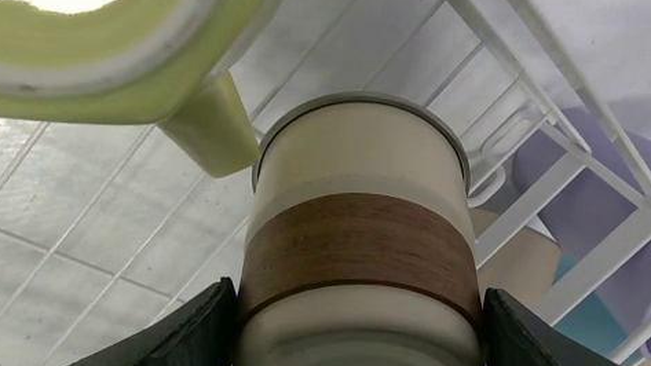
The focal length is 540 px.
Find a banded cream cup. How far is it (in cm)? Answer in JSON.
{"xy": [359, 240], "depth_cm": 12.1}
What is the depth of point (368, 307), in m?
0.11
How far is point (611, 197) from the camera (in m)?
0.24
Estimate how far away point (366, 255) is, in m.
0.12
